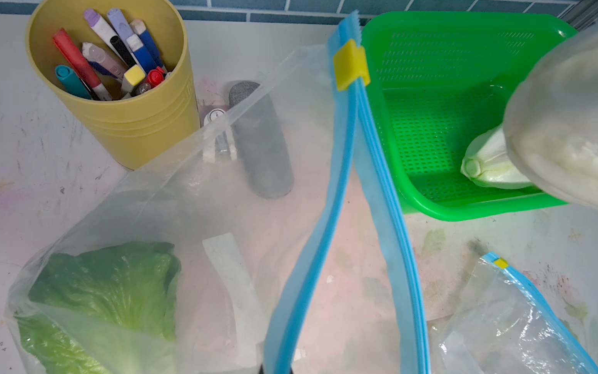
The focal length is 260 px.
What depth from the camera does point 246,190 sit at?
0.347 m

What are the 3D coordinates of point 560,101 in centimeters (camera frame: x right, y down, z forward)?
(22.4, -6.7, 25.6)

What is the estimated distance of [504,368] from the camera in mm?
344

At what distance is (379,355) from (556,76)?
318mm

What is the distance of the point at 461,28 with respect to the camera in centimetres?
41.5

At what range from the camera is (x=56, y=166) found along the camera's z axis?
301 millimetres

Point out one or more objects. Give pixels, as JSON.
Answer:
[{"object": "zipper bag", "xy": [194, 209]}, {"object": "yellow slider", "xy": [349, 64]}]

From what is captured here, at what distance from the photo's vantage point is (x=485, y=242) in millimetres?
408

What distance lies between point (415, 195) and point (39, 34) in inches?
14.06

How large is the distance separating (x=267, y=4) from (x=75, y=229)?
41.6 centimetres

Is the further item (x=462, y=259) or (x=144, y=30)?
(x=462, y=259)

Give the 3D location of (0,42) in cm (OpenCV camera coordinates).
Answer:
(-41.1, -18.7, 34.2)

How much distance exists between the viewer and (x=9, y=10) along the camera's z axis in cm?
36.4

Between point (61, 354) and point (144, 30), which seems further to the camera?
point (144, 30)

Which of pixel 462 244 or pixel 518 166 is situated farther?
pixel 462 244

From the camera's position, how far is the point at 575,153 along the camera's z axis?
24.9 centimetres

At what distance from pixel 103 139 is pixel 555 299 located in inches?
24.39

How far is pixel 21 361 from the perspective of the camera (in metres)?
0.225
